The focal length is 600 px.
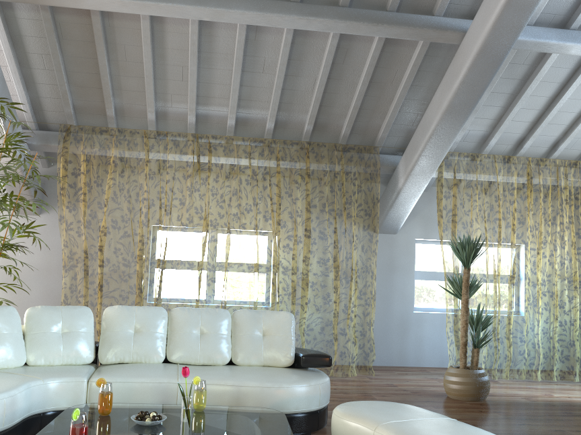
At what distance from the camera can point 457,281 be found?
5.76 m

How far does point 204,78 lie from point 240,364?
9.70 ft

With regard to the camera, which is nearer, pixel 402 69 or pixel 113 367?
pixel 113 367

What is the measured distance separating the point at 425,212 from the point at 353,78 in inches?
94.7

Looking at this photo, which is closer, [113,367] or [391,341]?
[113,367]

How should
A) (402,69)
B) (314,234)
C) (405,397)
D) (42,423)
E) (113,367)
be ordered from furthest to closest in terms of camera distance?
(314,234) > (402,69) > (405,397) > (113,367) > (42,423)

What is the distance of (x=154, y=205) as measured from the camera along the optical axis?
40.9 feet

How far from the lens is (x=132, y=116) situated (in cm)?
640

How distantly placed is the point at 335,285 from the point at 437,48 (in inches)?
434

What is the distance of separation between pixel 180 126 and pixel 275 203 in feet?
19.5

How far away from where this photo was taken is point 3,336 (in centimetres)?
394

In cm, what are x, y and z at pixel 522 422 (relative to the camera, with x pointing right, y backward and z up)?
(183, -477, -162)

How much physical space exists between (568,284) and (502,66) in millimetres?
9020

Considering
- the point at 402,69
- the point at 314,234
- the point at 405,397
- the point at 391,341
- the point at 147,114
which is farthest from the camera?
the point at 314,234

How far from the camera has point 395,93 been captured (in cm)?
624

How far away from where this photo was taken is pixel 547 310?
1284 cm

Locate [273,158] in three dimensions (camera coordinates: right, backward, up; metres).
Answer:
(-0.35, -12.25, 1.22)

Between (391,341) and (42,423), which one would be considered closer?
(42,423)

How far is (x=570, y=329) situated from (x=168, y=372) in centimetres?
1153

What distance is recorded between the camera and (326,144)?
1256 cm

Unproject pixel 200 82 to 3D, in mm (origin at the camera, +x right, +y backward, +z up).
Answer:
(-904, -5999, 1366)

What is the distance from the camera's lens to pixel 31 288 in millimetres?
6883

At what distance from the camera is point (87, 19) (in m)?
5.27
